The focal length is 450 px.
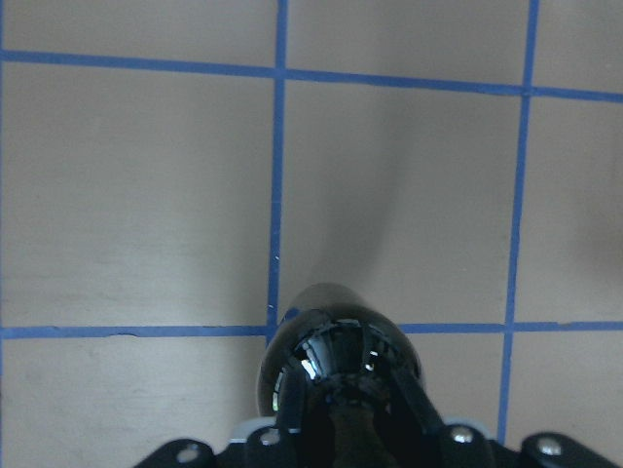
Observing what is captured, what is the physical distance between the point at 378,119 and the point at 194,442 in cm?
36.6

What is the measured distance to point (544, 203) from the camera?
45.5 cm

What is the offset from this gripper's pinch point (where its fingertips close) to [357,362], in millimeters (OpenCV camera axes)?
(4, -11, 6)

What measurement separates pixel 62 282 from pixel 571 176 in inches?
19.61

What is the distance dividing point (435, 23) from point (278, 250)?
0.261m

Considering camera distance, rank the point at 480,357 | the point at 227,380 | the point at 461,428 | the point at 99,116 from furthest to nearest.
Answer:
the point at 480,357 > the point at 227,380 > the point at 99,116 > the point at 461,428

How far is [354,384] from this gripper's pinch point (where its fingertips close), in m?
0.008

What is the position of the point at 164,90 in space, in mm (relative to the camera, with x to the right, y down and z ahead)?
(-134, -126, 398)

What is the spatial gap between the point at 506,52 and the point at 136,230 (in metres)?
0.390

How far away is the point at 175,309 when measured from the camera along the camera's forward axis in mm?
412

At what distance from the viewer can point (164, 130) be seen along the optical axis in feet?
1.314

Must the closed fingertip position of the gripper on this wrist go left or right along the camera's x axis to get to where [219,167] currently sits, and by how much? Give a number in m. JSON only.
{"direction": "left", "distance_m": 0.099}

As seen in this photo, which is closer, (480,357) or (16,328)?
(16,328)

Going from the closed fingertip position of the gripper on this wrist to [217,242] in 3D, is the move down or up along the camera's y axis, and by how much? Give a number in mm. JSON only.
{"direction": "up", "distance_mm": 50}

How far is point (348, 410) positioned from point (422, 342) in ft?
1.070

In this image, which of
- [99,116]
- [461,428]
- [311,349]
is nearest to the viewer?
[461,428]

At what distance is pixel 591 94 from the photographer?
45.5cm

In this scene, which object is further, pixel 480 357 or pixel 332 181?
pixel 480 357

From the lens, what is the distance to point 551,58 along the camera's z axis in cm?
44.7

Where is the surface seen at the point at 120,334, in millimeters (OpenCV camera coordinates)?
(-177, 92, 407)

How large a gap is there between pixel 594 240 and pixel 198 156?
40.7 centimetres

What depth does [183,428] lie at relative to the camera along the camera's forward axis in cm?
42.0

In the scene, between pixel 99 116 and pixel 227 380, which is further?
pixel 227 380

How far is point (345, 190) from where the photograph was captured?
16.79 inches

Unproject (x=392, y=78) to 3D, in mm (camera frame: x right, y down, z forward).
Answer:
(73, -146, 426)

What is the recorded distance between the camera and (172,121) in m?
0.401

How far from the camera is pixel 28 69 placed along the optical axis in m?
0.382
